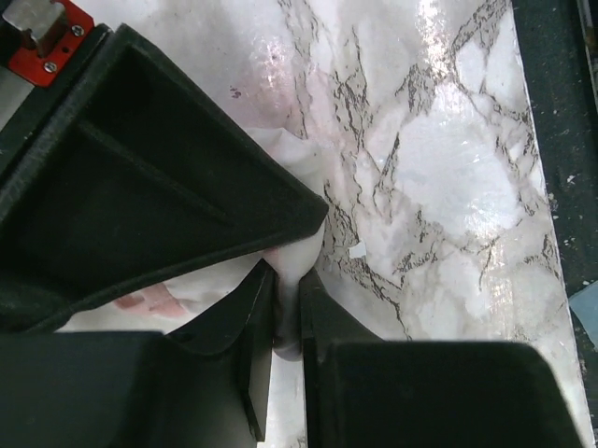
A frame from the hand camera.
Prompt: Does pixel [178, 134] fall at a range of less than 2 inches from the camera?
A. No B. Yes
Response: A

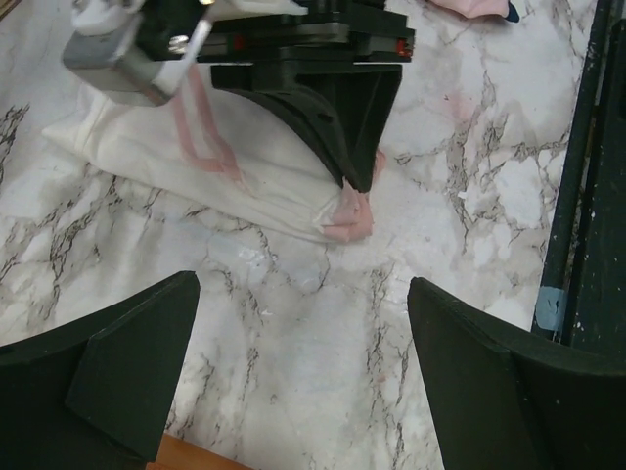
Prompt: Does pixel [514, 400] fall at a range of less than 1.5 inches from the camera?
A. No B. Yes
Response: A

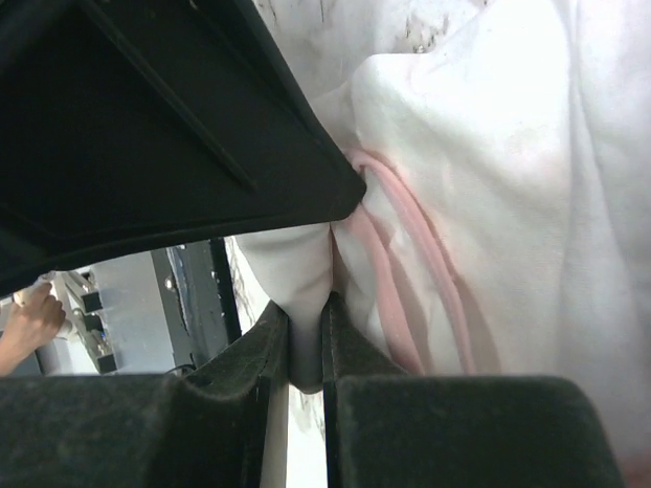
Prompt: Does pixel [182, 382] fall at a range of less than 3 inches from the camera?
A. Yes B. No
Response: A

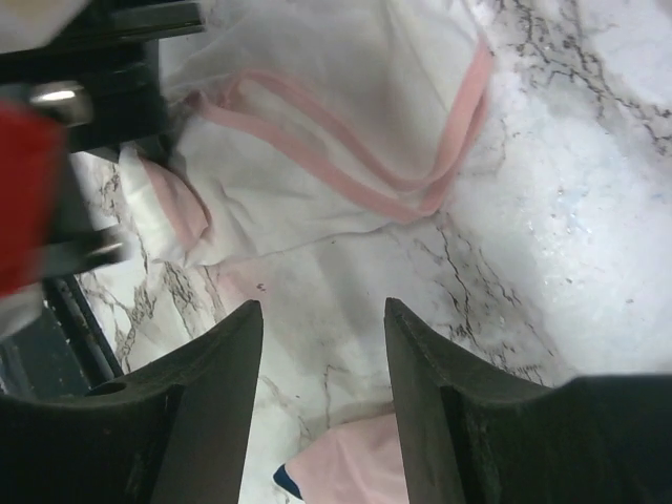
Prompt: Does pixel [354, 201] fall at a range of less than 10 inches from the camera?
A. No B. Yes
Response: B

